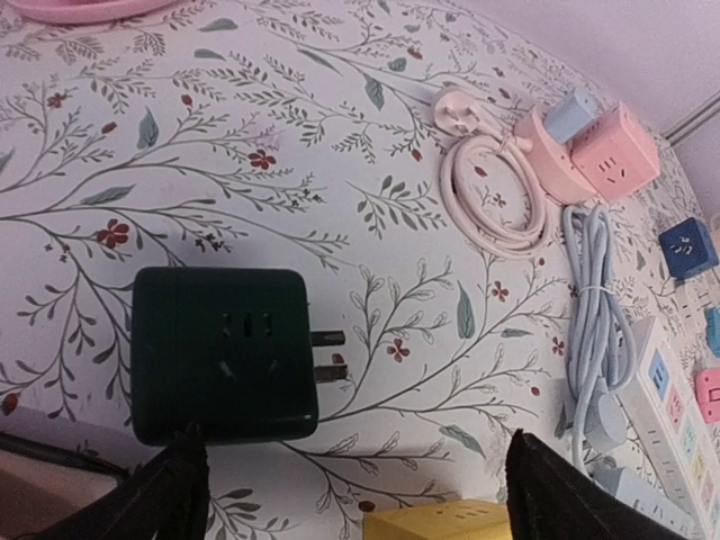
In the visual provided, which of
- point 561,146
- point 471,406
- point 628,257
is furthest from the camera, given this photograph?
point 628,257

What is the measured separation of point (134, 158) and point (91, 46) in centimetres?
11.3

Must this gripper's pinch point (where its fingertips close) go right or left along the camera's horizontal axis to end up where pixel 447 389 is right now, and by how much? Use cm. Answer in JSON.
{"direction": "right", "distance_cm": 4.8}

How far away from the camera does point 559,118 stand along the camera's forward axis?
27.8cm

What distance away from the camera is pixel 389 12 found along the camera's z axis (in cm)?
33.2

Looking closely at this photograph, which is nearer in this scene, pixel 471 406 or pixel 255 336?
pixel 255 336

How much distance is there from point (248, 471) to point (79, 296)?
108 mm

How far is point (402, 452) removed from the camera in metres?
0.171

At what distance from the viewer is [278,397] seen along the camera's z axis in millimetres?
107

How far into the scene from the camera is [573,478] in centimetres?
6.5

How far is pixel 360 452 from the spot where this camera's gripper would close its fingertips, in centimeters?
7.9

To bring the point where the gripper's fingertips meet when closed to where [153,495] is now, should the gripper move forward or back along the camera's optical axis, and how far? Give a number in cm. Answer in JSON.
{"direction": "back", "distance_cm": 3.0}

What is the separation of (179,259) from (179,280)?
6.5cm

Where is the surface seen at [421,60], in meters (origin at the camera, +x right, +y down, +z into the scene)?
(0.059, -0.186, 0.312)

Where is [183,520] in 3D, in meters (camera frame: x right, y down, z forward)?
(-0.044, 0.066, 0.077)

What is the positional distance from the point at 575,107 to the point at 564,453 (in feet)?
0.863

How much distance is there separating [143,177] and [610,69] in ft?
2.351

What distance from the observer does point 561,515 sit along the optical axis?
0.062 m

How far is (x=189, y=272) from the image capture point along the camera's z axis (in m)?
0.112

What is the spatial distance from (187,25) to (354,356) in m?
0.258

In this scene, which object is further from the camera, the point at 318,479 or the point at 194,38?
the point at 194,38

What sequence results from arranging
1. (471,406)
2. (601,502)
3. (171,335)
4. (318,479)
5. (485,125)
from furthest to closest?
(485,125) > (471,406) > (318,479) > (171,335) > (601,502)

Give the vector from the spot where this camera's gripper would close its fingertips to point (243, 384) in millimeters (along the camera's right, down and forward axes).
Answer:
(-33, -17, 11)

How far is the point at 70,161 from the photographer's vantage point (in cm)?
16.0

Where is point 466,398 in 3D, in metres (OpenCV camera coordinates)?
(0.060, 0.074, 0.196)

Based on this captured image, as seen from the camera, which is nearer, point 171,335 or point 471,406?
point 171,335

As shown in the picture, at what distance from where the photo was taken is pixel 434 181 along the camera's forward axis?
0.251 metres
